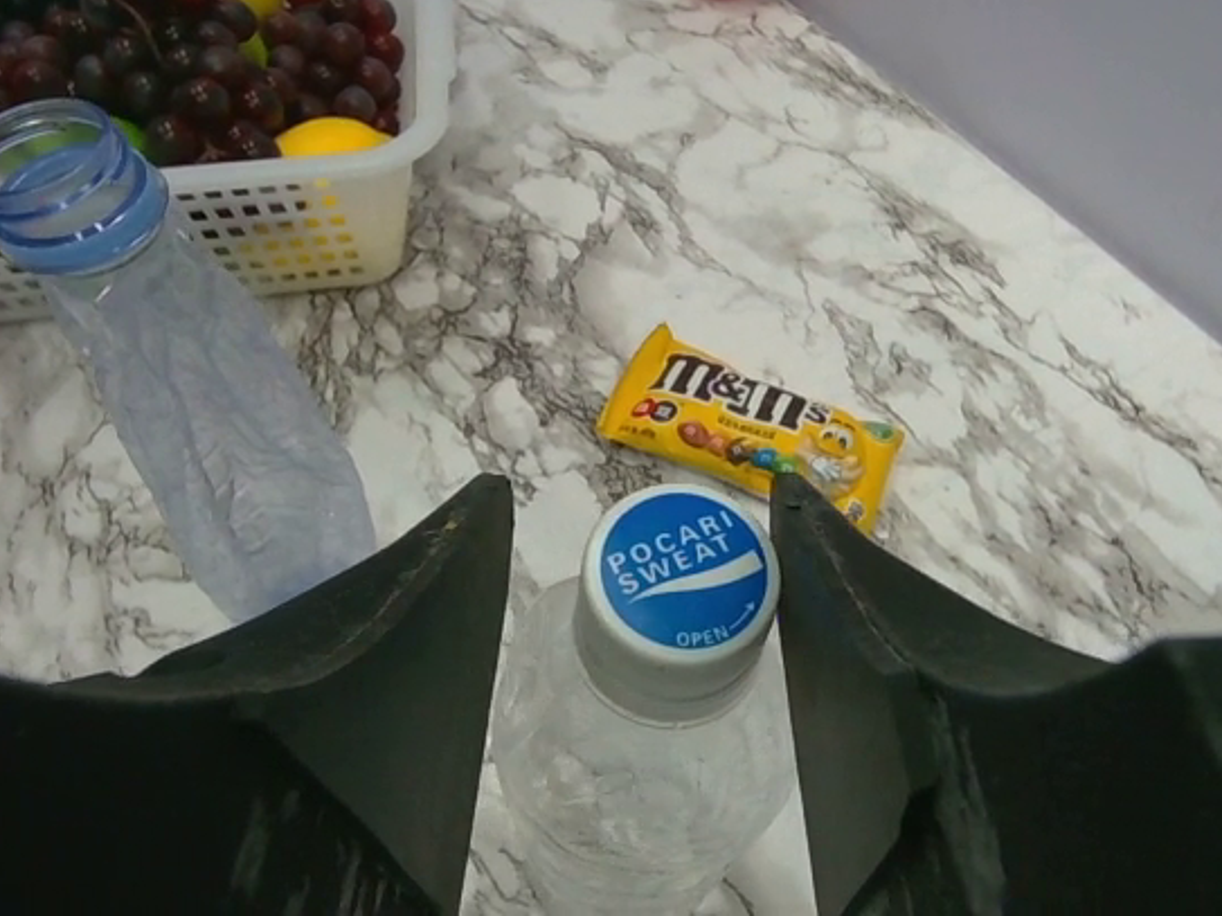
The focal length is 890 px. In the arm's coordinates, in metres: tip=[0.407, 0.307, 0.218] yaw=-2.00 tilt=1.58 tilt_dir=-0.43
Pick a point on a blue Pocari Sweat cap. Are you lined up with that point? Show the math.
Blue Pocari Sweat cap: pixel (678, 568)
Spot straight below the gripper: (605, 819)
Offset right in the image ≈ 0.005 m
Offset up in the image ≈ -0.021 m, after correcting for the viewing angle (in raw pixels, the point is above the landing spot)
Image right, in the arm's axes = (cos(yaw), sin(yaw)) = (cos(-2.00), sin(-2.00)) = (-0.416, -0.909)
Image up, in the arm's axes = (-sin(yaw), cos(yaw)) = (0.909, -0.416)
Move = offset right × image right + offset up × image up = 0.005 × (-0.416, -0.909) + (-0.021) × (0.909, -0.416) = (-0.021, 0.004) m
Target = tip + move = (0.407, 0.307) + (-0.021, 0.004) = (0.386, 0.311) m
Length of the move = √((-0.021)² + 0.004²) = 0.021 m
Lined up (within 0.02 m)? 0.021 ≥ 0.02, so no
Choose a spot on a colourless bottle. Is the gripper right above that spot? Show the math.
Colourless bottle: pixel (647, 770)
Spot straight below the gripper: (605, 819)
Offset right in the image ≈ 0.004 m
Offset up in the image ≈ -0.037 m, after correcting for the viewing angle (in raw pixels, the point is above the landing spot)
Image right, in the arm's axes = (cos(yaw), sin(yaw)) = (cos(-2.00), sin(-2.00)) = (-0.416, -0.909)
Image up, in the arm's axes = (-sin(yaw), cos(yaw)) = (0.909, -0.416)
Move = offset right × image right + offset up × image up = 0.004 × (-0.416, -0.909) + (-0.037) × (0.909, -0.416) = (-0.035, 0.012) m
Target = tip + move = (0.407, 0.307) + (-0.035, 0.012) = (0.372, 0.319) m
Length of the move = √((-0.035)² + 0.012²) = 0.037 m
Lined up (within 0.02 m)? 0.037 ≥ 0.02, so no
